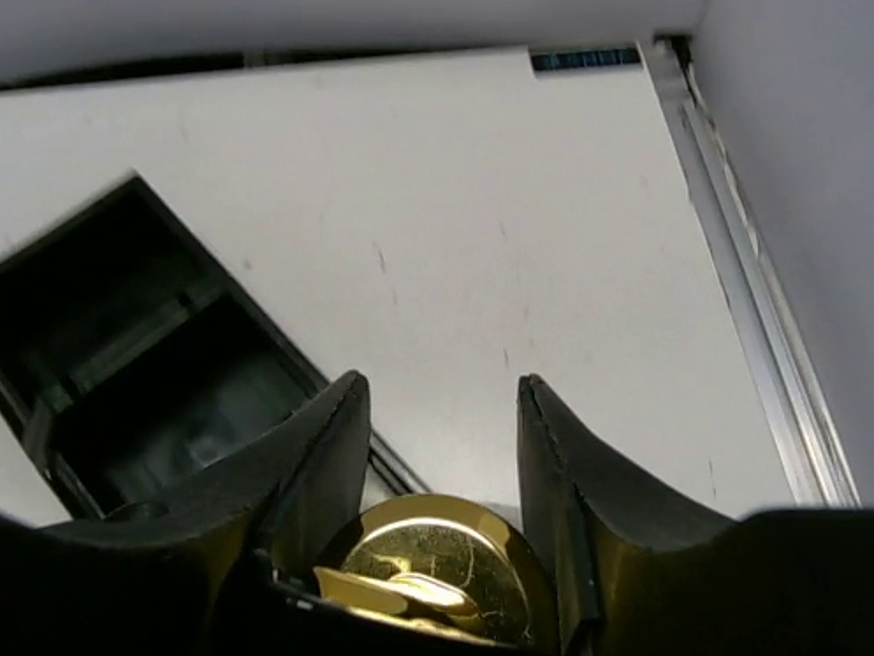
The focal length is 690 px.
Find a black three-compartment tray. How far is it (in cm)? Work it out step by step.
Location: (125, 356)
Endpoints: (11, 427), (233, 278)
Size in the image = sqrt((233 - 11)^2 + (427 - 278)^2) = 267 px
True size ≈ 18.5 cm
Distance = focal length * true size / size in the image = 690 * 18.5 / 267 = 47.8 cm
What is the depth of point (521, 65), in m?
0.68
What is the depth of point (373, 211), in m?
0.60
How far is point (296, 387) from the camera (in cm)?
52.3
